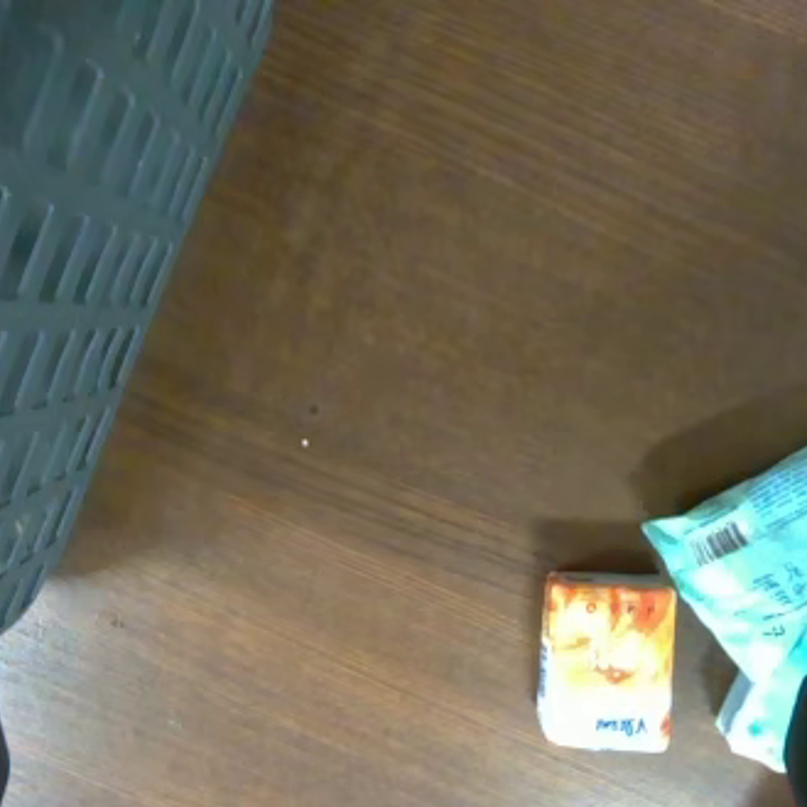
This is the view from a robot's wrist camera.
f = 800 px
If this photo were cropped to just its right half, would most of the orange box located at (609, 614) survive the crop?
Yes
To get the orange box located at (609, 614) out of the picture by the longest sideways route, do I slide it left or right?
Left
